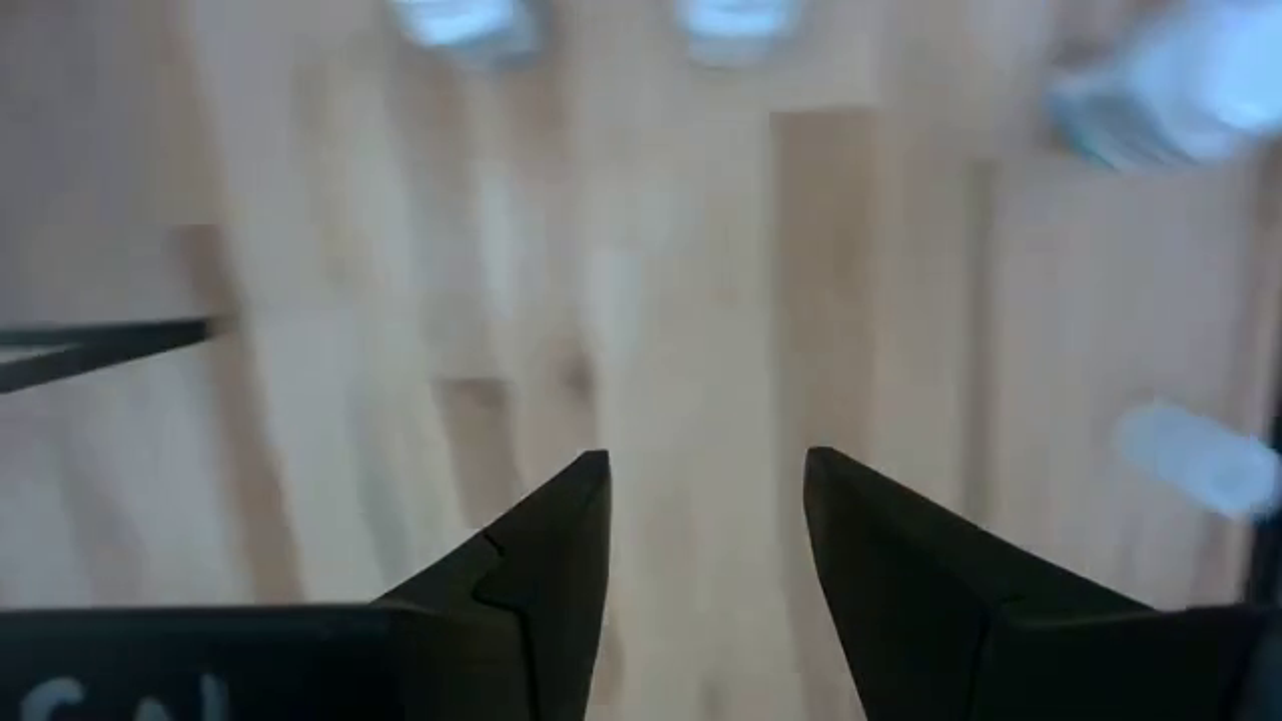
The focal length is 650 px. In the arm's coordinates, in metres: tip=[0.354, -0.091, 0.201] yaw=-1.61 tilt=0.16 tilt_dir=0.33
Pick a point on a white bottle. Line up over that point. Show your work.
White bottle: at (1168, 107)
Where the gripper would land: (695, 324)
Gap right in the image: about 0.159 m
Gap up in the image: about 0.084 m
Image right, in the arm's axes = (cos(yaw), sin(yaw)) = (cos(-1.61), sin(-1.61)) = (-0.039, -0.999)
Image up, in the arm's axes = (-sin(yaw), cos(yaw)) = (0.999, -0.039)
Move = gap right * image right + gap up * image up = 0.159 * (-0.039, -0.999) + 0.084 * (0.999, -0.039) = (0.078, -0.162) m
Goal = tip + move = (0.354, -0.091) + (0.078, -0.162) = (0.432, -0.253) m
Length of the move = sqrt(0.078^2 + (-0.162)^2) = 0.180 m
Already lined up (within 0.02 m)? 0.180 >= 0.02, so no
